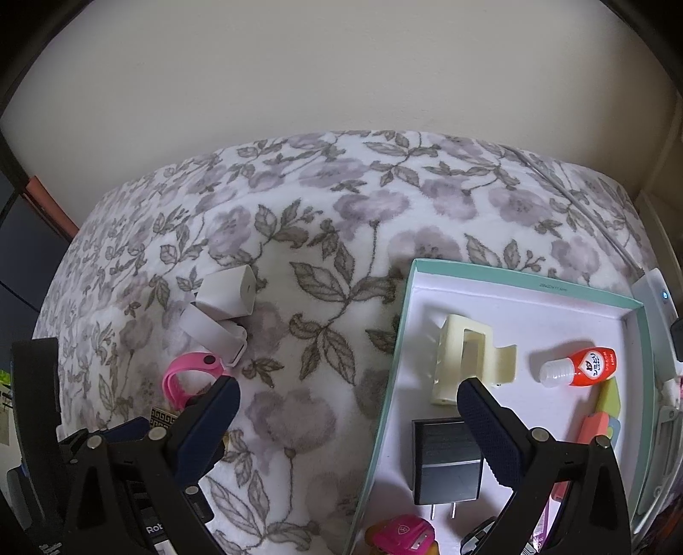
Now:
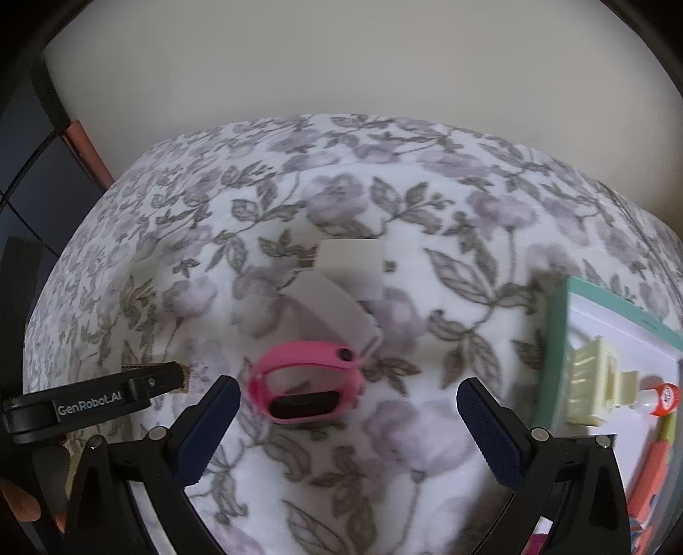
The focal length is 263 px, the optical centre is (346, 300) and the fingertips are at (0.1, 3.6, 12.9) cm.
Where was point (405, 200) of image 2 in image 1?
[280, 220]
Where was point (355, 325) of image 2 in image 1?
[217, 339]
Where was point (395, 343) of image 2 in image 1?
[264, 346]
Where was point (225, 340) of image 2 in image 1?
[160, 362]
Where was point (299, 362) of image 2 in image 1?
[181, 369]
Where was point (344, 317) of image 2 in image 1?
[208, 334]
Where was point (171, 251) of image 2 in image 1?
[122, 297]
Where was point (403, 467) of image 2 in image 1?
[277, 445]
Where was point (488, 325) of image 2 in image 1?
[342, 320]
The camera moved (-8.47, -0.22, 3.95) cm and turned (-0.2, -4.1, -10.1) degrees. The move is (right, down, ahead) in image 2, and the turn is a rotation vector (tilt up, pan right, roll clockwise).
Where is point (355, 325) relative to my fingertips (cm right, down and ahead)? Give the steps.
Match in image 1: (217, 339)
Lens distortion: too large to triangulate
Depth by eye: about 12.8 cm
Right of the camera = (x - centre x) * depth / focal length = (355 - 346) * 12.8 / 263 = 0.4 cm
Down from the camera = (y - centre y) * depth / focal length = (325 - 300) * 12.8 / 263 = 1.2 cm
From the fingertips = (right, down, depth) - fingertips = (0.4, 1.2, 12.8) - (0.1, 3.6, 12.9) = (0.3, -2.4, -0.1) cm
Is that point where the fingertips would close? no
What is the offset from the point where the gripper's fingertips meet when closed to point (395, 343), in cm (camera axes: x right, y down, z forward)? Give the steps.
Match in image 1: (264, 346)
Lens distortion: small
Corrected for the turn = (264, 346) rotated by (0.2, 4.1, 10.1) degrees = (278, 331)
Shift in x = 278 - 395 = -117 px
Pixels from centre = 278 - 346 = -68 px
Depth = (focal length * move right - pixels from centre * move ahead) / shift = (263 * (-8.47) - (-68) * 3.95) / (-117) = (-2227.61 - (-268.6)) / (-117) = -1959.01 / (-117) = 16.7 cm
Right of the camera = (x - centre x) * depth / focal length = (395 - 346) * 16.7 / 263 = 3.1 cm
Down from the camera = (y - centre y) * depth / focal length = (343 - 300) * 16.7 / 263 = 2.7 cm
From the fingertips = (right, down, depth) - fingertips = (3.1, 2.7, 16.7) - (0.1, 3.6, 12.9) = (3.0, -0.9, 3.8) cm
Is that point where the fingertips would close? no
